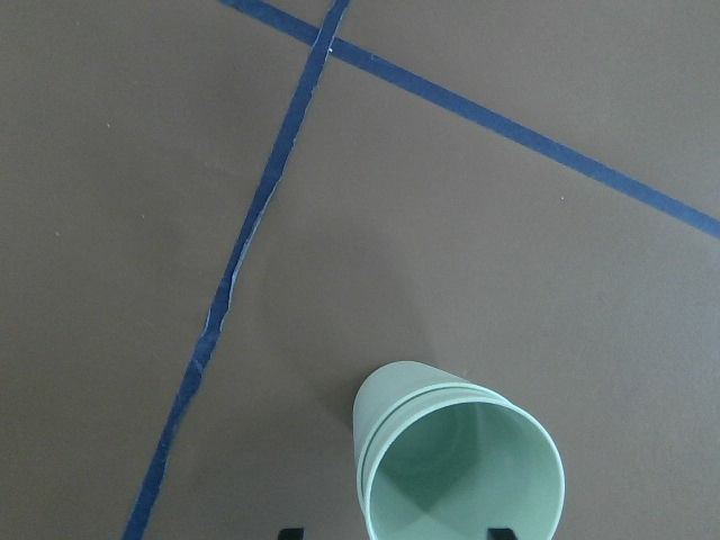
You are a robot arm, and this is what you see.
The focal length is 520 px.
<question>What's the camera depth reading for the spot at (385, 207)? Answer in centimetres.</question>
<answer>The distance between the lens and the spot at (385, 207) is 28.3 cm.</answer>
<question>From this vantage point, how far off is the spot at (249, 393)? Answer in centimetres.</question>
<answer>The z-distance from the camera to the spot at (249, 393) is 27.9 cm.</answer>
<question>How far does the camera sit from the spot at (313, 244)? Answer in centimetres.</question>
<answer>The range from the camera to the spot at (313, 244) is 27.9 cm.</answer>
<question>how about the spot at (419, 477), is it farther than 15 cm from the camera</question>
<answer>yes</answer>
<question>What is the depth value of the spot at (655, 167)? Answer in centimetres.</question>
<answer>The depth of the spot at (655, 167) is 30.5 cm.</answer>
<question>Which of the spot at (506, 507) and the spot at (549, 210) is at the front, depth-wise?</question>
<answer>Of the spot at (506, 507) and the spot at (549, 210), nearest the camera position is the spot at (506, 507).</answer>
